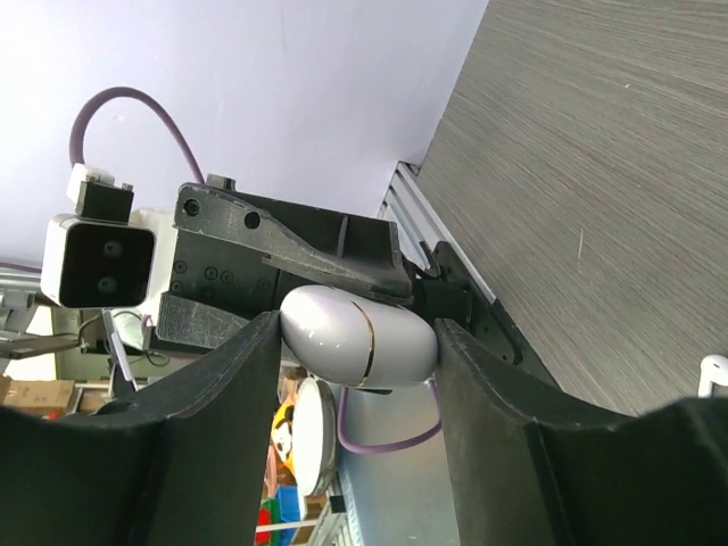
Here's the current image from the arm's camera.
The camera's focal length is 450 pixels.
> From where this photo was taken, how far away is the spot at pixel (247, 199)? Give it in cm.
About 20.0 cm
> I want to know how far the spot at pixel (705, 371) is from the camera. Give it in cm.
About 25.6 cm
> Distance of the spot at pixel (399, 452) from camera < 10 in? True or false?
False
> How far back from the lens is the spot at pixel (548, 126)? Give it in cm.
About 41.2 cm
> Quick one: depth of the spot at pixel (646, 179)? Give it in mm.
About 314 mm
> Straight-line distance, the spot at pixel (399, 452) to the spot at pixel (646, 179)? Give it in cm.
About 45.1 cm
